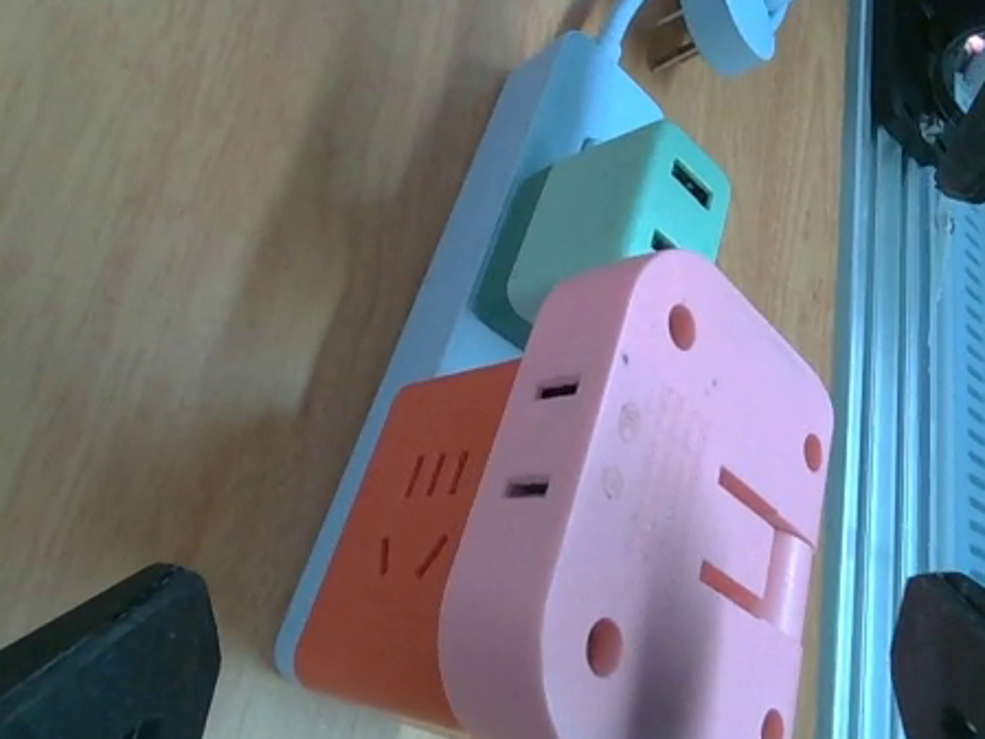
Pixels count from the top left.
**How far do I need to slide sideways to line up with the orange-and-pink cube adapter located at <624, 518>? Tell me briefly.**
0.3 inches right.

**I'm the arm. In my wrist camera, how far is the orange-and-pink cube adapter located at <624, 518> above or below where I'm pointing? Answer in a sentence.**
The orange-and-pink cube adapter located at <624, 518> is 0.4 inches up.

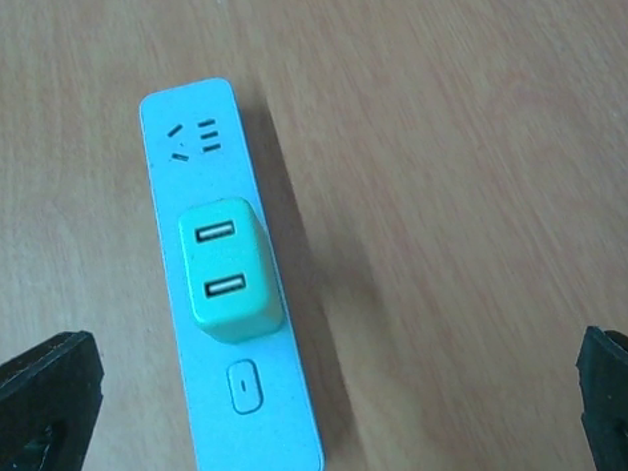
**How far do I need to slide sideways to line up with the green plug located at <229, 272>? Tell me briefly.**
1.3 inches left.

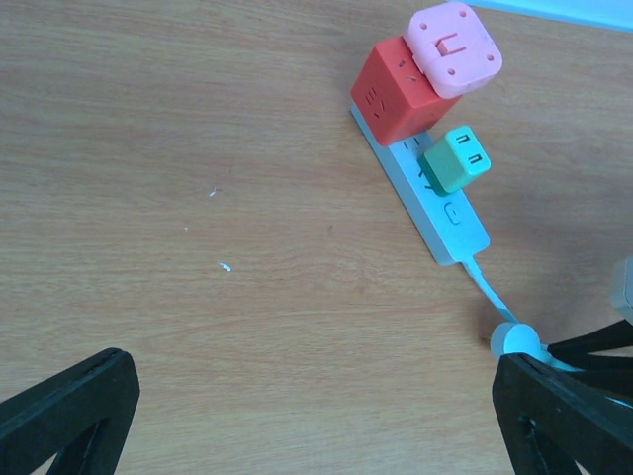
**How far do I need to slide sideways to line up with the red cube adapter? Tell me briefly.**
2.2 inches right.

